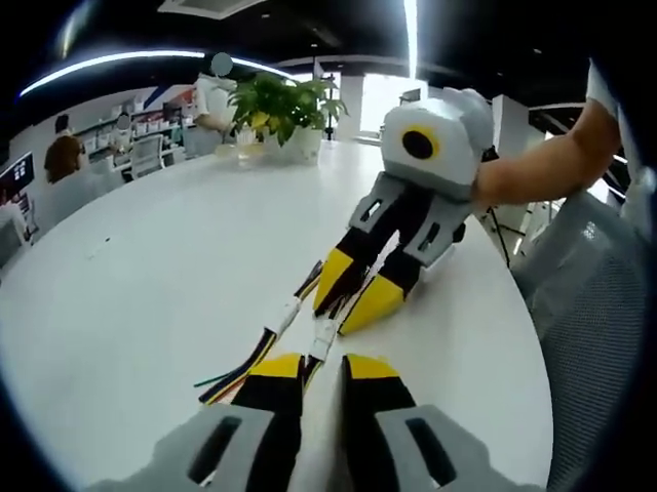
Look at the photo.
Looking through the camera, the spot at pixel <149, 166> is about 72.1 in away.
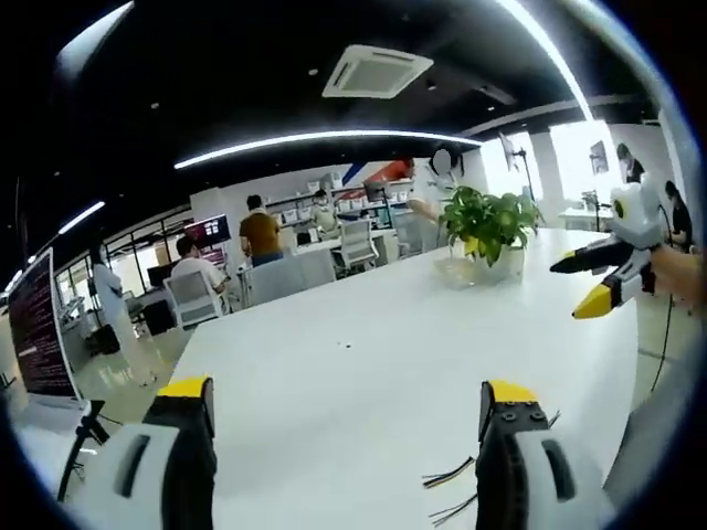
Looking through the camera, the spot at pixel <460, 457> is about 7.8 in away.
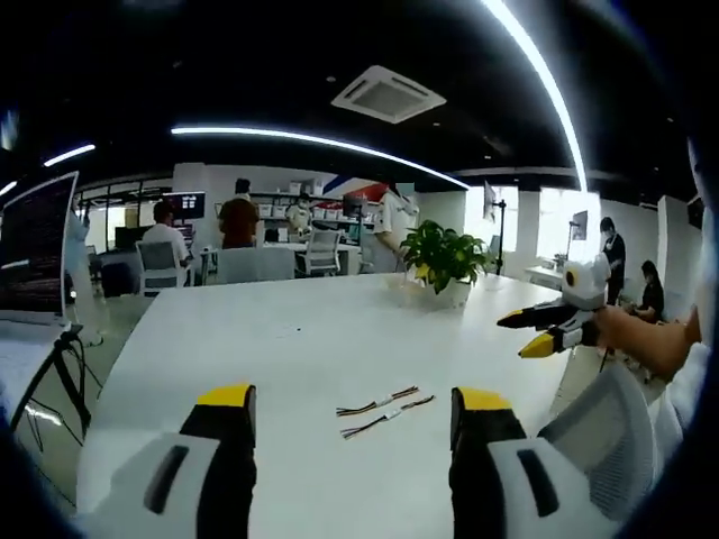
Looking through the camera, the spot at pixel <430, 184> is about 251.8 in away.
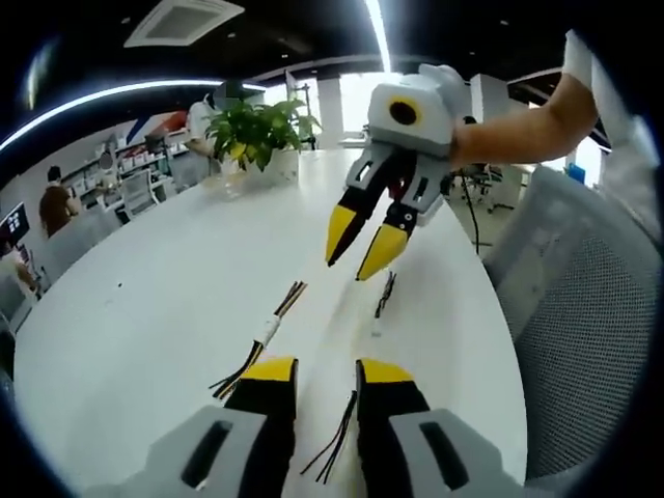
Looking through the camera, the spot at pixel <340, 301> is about 9.0 in away.
